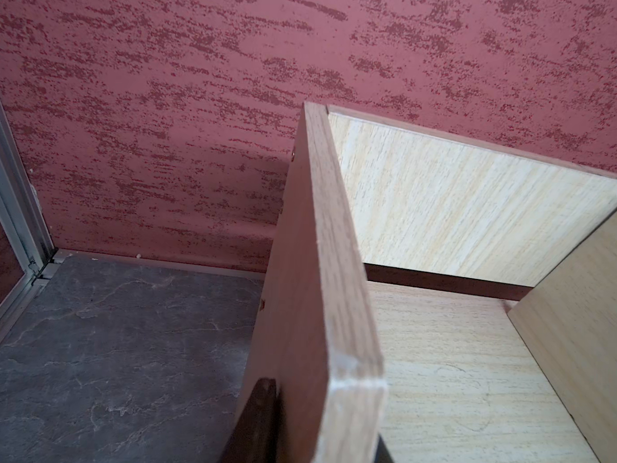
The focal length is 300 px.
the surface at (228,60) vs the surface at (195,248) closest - The surface at (228,60).
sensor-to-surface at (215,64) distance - 0.340 meters.
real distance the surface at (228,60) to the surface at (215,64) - 0.016 meters.
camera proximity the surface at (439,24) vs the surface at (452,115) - The surface at (439,24).
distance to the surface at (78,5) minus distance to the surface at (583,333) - 0.107 meters.
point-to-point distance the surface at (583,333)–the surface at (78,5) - 0.504 meters.
